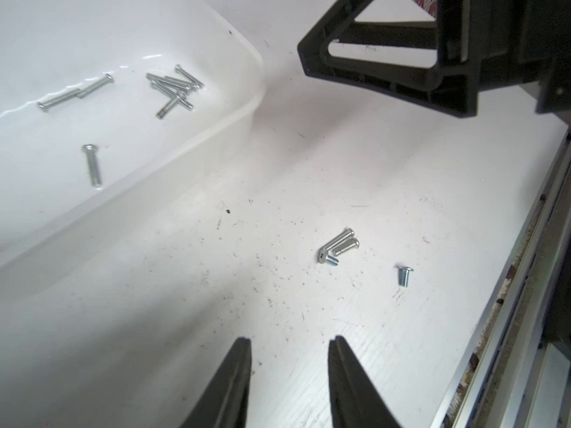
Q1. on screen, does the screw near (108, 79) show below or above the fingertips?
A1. Above.

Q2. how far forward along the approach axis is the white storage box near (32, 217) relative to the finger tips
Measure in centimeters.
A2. 8.5 cm.

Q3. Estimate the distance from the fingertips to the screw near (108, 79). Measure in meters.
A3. 0.266 m.

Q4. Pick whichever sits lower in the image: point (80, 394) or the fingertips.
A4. Point (80, 394).

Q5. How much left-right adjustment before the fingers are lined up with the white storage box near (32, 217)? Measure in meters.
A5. Left: 0.181 m.

